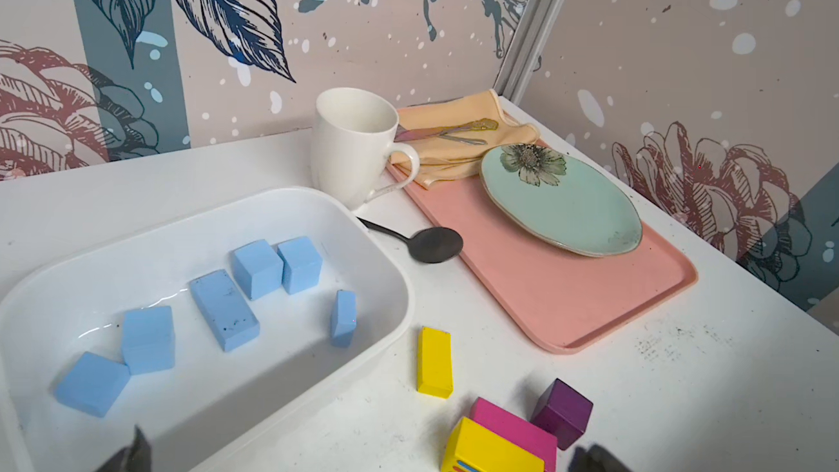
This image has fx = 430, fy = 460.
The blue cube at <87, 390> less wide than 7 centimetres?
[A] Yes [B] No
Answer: [A]
